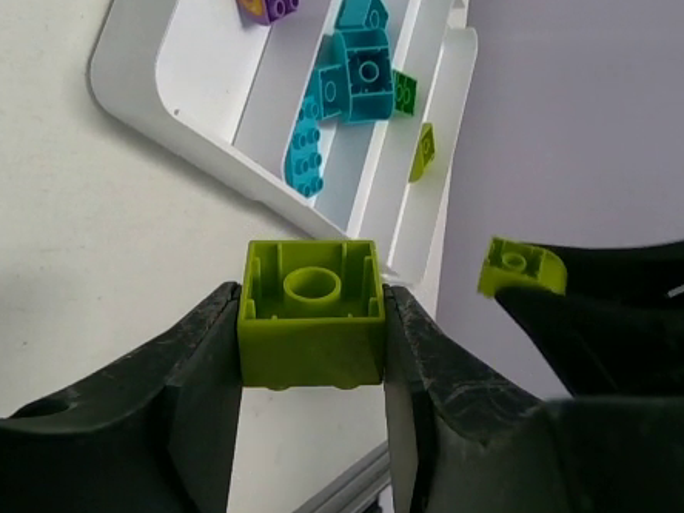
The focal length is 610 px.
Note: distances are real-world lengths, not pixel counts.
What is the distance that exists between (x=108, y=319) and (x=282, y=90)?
0.515 ft

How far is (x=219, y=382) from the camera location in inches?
4.36

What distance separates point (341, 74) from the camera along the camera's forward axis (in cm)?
39.1

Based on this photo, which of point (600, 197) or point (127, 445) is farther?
point (600, 197)

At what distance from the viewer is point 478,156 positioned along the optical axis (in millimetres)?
737

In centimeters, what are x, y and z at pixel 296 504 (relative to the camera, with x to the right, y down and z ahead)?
(-3.6, 19.7, 48.7)

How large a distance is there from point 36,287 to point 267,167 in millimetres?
134

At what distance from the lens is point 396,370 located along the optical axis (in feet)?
0.364

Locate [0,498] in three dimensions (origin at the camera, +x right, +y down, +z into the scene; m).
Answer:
(-0.027, 0.019, 0.047)

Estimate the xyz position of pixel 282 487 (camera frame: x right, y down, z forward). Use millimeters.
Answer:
(-45, 175, 465)

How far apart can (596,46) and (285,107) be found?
1.581 feet

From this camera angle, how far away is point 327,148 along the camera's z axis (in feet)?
1.440

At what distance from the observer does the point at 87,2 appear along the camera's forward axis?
0.253 metres

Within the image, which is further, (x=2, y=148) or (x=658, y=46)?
(x=658, y=46)

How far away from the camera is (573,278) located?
352mm

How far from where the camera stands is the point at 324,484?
52.7cm

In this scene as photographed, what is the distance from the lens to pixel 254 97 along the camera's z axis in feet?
1.146

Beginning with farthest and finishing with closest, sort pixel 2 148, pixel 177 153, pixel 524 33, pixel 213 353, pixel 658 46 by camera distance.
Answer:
pixel 524 33
pixel 658 46
pixel 177 153
pixel 2 148
pixel 213 353

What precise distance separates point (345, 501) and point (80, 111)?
0.434 meters

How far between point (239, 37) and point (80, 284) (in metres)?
0.163

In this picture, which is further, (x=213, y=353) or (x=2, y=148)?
(x=2, y=148)

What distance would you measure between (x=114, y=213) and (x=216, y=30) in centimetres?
11.6

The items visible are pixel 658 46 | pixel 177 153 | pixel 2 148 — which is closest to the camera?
pixel 2 148
